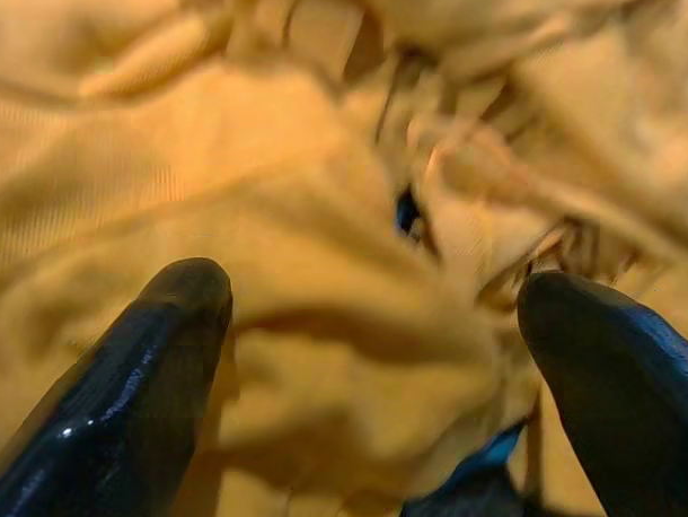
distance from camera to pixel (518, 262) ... 134 mm
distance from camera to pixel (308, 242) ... 110 mm
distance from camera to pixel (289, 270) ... 108 mm
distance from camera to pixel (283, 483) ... 122 mm
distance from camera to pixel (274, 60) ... 127 mm
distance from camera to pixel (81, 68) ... 115 mm
